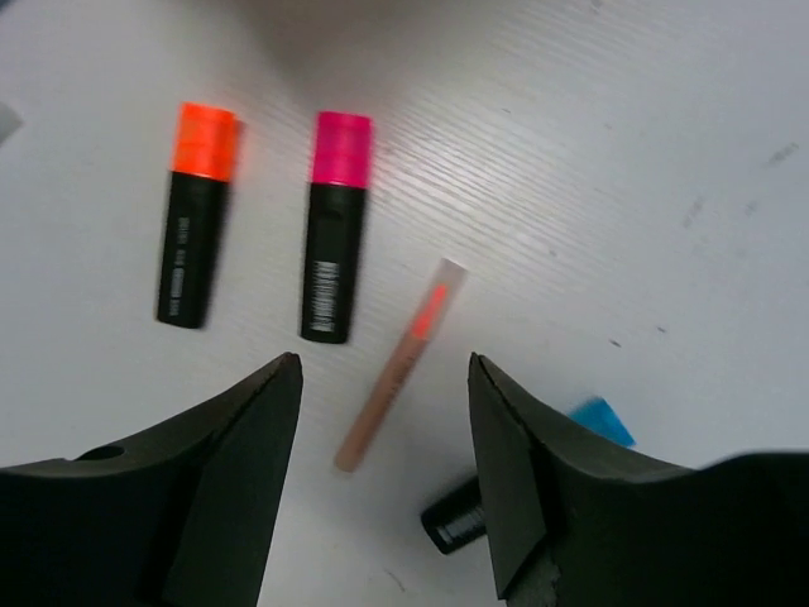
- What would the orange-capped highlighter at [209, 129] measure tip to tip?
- I'd say 103 millimeters.
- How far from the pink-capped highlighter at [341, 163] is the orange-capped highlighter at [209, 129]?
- About 65 millimeters apart.
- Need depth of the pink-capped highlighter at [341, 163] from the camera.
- About 221 millimeters from the camera.
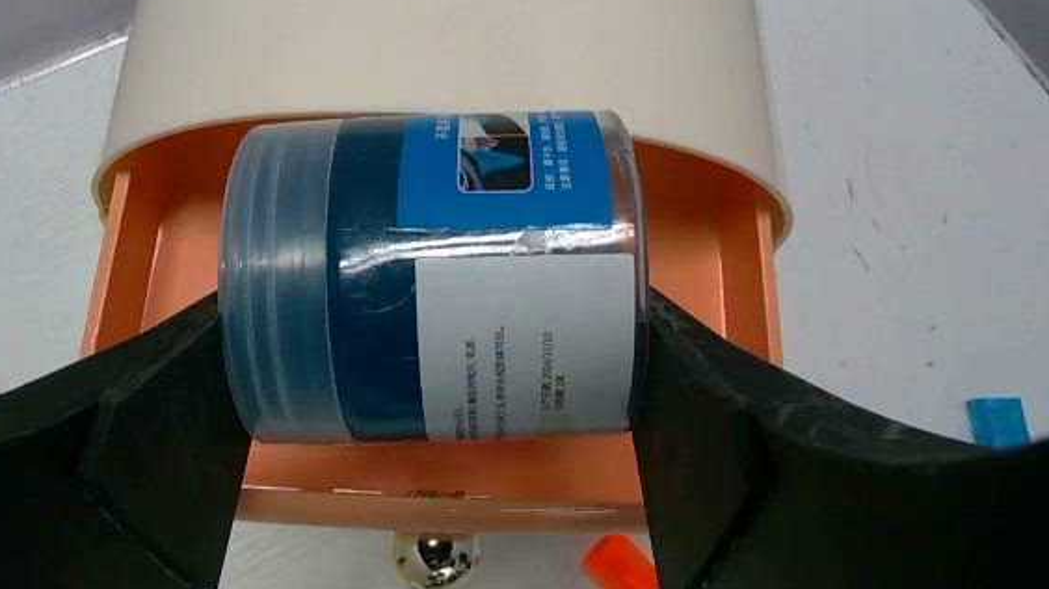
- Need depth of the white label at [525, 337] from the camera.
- About 109 millimeters from the camera.
